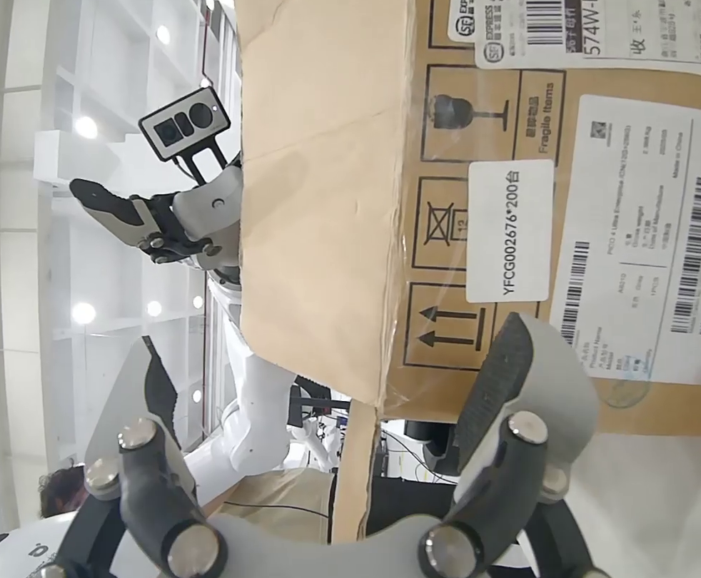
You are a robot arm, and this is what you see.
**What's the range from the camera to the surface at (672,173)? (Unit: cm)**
The camera is separated from the surface at (672,173) by 12.7 centimetres.

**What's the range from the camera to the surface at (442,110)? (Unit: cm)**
The camera is separated from the surface at (442,110) by 13.2 centimetres.

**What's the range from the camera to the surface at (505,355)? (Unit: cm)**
The camera is separated from the surface at (505,355) by 9.5 centimetres.

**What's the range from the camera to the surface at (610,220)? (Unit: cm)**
The camera is separated from the surface at (610,220) by 13.2 centimetres.

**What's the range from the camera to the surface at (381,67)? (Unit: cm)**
The camera is separated from the surface at (381,67) by 13.5 centimetres.

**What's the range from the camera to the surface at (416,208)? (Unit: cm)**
The camera is separated from the surface at (416,208) by 13.8 centimetres.

